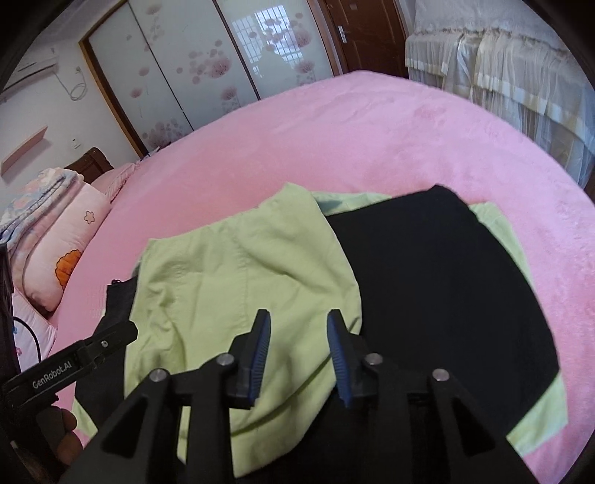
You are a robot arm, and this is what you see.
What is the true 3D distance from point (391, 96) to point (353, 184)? about 48.6 cm
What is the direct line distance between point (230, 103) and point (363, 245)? about 205.7 cm
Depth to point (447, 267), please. about 15.9 cm
